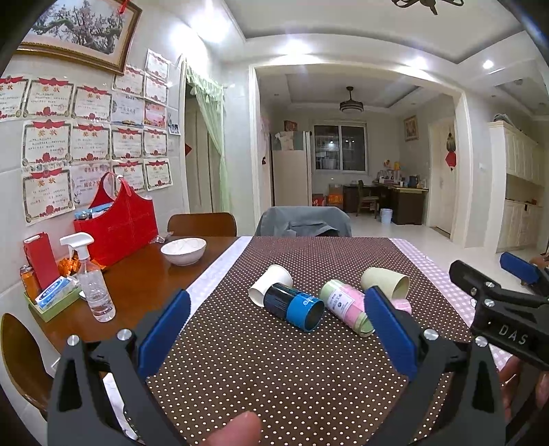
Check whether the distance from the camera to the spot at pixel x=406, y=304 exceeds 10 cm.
Yes

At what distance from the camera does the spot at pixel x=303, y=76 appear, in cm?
Relative to the camera, the spot at pixel x=303, y=76 sits at a depth of 287.1 cm.

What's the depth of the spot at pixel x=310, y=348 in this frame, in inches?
Along the camera's viewing axis, the spot at pixel x=310, y=348 is 12.6 in out.

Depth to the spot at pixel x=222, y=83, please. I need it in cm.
From the lens, the spot at pixel x=222, y=83 is about 214.6 cm away.

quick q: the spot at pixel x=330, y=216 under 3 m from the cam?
Yes

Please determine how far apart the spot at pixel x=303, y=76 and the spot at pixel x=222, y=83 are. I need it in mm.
The straight-line distance between the spot at pixel x=303, y=76 and the spot at pixel x=222, y=83 is 1543 mm.

